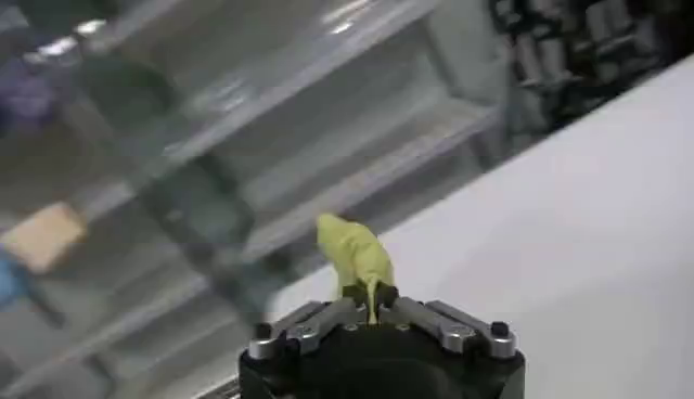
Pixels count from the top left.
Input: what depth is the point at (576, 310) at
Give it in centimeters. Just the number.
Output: 35.2
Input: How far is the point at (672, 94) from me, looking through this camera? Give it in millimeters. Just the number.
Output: 563
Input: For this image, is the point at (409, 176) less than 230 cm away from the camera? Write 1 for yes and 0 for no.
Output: 1
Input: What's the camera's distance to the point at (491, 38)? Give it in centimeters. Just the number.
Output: 126.8
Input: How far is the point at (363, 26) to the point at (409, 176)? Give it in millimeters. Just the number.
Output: 574
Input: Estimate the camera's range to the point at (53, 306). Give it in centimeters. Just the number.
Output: 151.7
